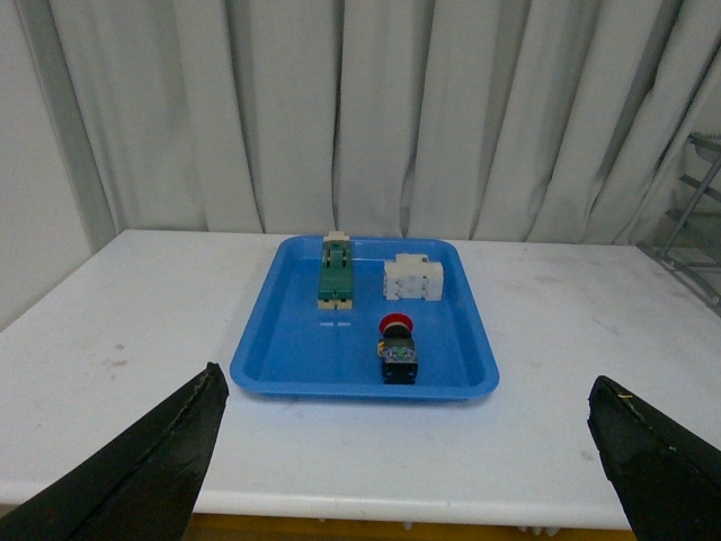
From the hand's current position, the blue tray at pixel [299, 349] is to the left.
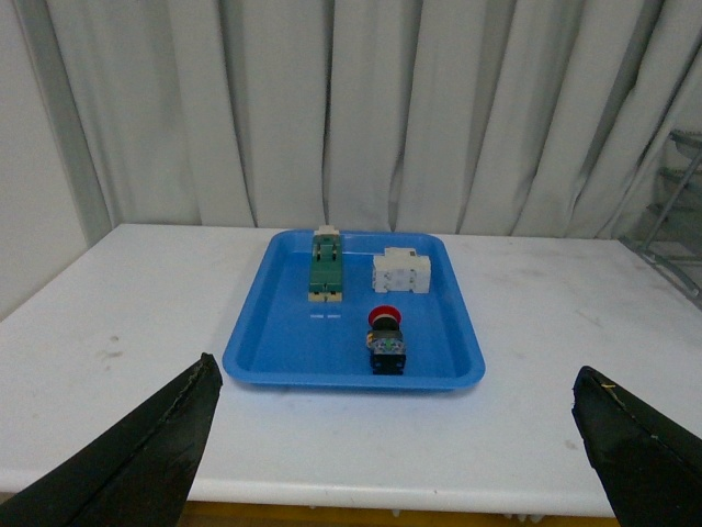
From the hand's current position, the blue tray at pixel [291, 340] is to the left.
